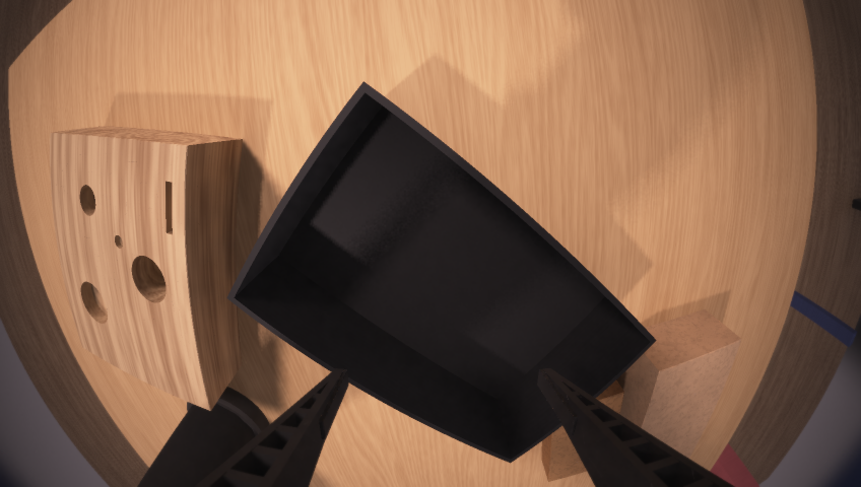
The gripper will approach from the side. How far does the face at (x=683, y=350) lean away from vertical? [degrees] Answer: 0
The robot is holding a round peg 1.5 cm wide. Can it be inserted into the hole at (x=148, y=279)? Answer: Yes.
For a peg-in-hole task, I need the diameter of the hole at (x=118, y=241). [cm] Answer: 0.9
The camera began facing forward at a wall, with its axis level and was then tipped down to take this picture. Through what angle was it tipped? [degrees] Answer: 71
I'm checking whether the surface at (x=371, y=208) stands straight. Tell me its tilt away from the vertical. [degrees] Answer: 90
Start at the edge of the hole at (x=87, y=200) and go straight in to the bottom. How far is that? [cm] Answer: 1.3
